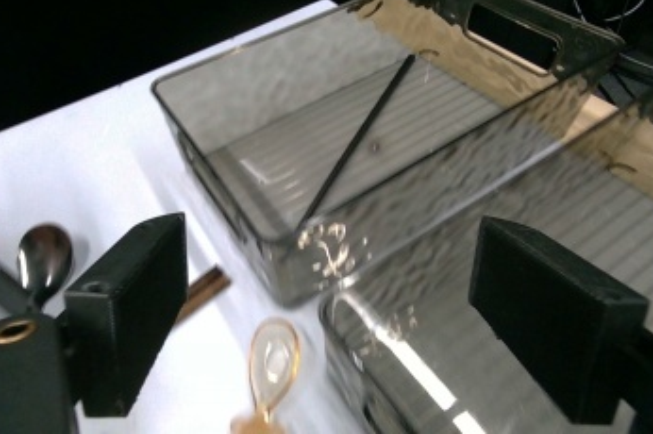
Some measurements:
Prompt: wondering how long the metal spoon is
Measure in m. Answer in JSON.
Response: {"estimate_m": 0.050}

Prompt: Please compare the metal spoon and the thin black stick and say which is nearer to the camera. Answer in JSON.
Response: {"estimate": "metal spoon"}

